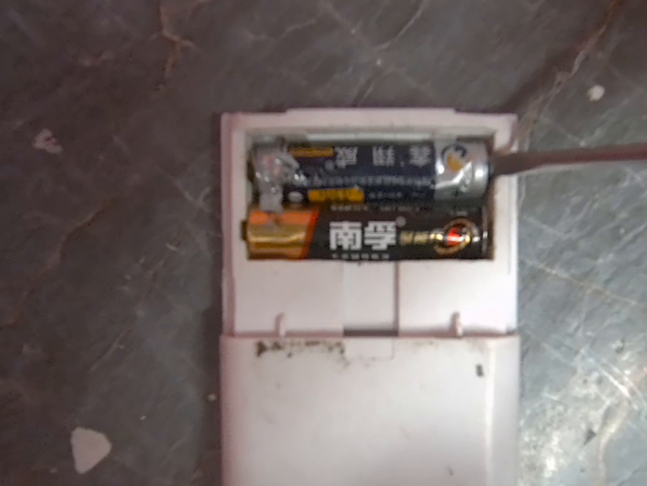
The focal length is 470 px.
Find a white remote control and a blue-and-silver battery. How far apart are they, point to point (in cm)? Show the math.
White remote control: pixel (368, 355), depth ≈ 8.0 cm
Blue-and-silver battery: pixel (304, 174), depth ≈ 8.4 cm
Gap in the image plane ≈ 3.2 cm
Depth gap = 8.4 - 8.0 = 0.4 cm
Straight-line distance = sqrt(gap in the image plane^2 + depth gap^2) = sqrt(3.2^2 + 0.4^2) = 3.2 cm
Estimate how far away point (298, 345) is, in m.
0.080
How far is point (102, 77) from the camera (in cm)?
9.5
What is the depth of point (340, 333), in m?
0.082
